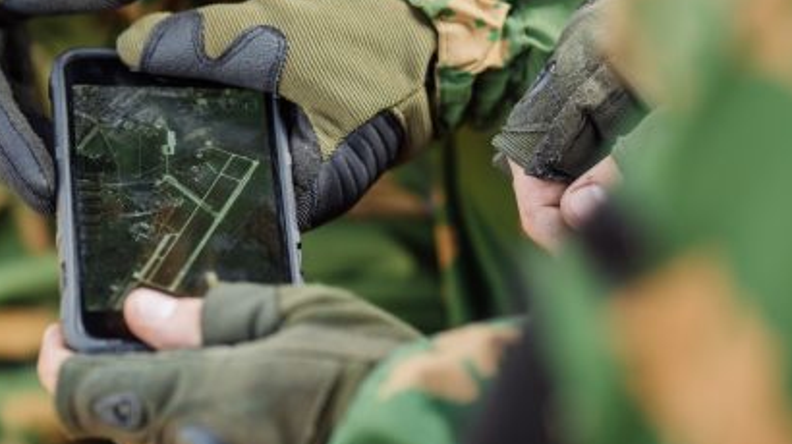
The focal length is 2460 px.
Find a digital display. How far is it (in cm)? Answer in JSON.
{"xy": [172, 194], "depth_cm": 117.7}
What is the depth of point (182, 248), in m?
1.150
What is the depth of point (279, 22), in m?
1.221
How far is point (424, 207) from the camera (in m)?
1.494
